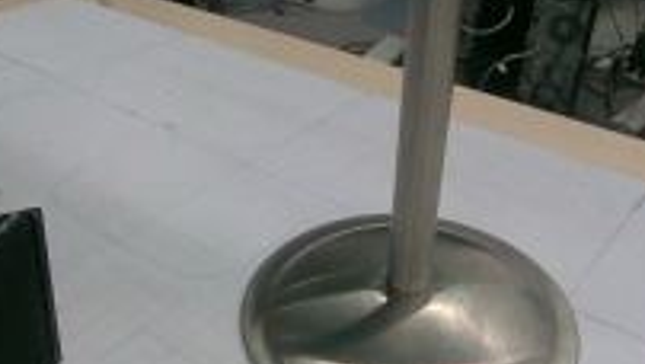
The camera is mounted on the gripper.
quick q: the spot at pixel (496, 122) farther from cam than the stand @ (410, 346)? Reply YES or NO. YES
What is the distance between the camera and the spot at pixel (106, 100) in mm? About 500 mm
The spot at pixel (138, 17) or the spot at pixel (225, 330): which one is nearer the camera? The spot at pixel (225, 330)
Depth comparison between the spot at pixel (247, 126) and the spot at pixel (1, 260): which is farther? The spot at pixel (247, 126)
